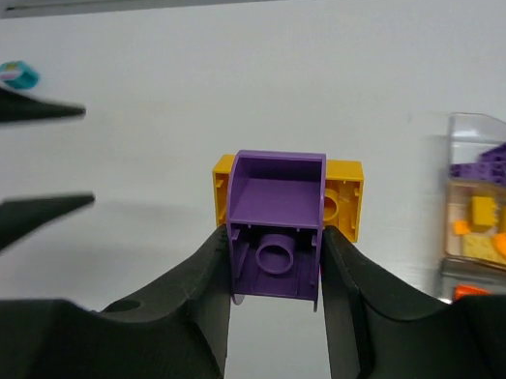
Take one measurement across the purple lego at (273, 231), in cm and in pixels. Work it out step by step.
Physical span ≈ 5.2 cm
Opposite edges: (269, 296), (278, 151)
Span in the image = sqrt((278 - 269)^2 + (296 - 151)^2) = 145 px
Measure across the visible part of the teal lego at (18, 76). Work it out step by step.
Physical span ≈ 6.4 cm
Opposite edges: (1, 64), (33, 86)
Span in the image = sqrt((33 - 1)^2 + (86 - 64)^2) = 39 px
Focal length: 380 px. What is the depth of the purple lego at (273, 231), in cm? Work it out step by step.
Distance = focal length * physical span / span in the image = 380 * 5.2 / 145 = 13.6 cm
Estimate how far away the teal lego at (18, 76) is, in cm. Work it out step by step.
Distance = focal length * physical span / span in the image = 380 * 6.4 / 39 = 62.4 cm
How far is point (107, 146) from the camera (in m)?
0.591
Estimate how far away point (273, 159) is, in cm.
13.3
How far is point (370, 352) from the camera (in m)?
0.066
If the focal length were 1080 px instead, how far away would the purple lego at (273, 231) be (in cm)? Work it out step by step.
Distance = focal length * physical span / span in the image = 1080 * 5.2 / 145 = 38.7 cm
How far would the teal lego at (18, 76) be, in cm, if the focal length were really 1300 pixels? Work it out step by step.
Distance = focal length * physical span / span in the image = 1300 * 6.4 / 39 = 213.3 cm
